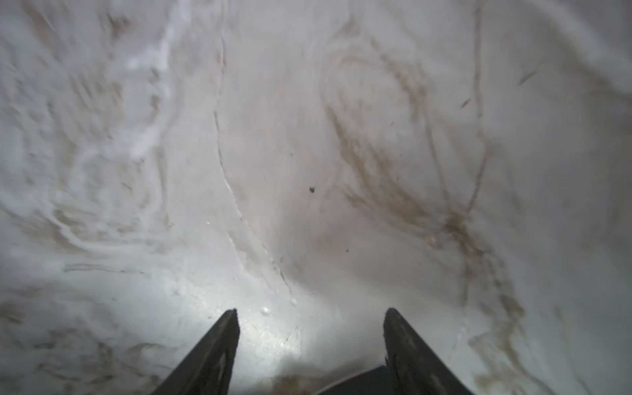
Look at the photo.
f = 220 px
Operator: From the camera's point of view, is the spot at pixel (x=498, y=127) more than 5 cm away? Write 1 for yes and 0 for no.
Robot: 1
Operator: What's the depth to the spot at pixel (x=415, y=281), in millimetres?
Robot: Looks like 112 mm.
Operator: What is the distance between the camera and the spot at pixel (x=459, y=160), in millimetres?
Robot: The depth is 107 mm.
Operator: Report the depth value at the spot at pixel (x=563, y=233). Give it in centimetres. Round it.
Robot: Roughly 10 cm from the viewpoint.
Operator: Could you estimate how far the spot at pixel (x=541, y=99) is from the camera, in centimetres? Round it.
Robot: Estimated at 10 cm.
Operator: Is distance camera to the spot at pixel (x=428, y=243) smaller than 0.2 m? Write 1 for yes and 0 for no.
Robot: 1
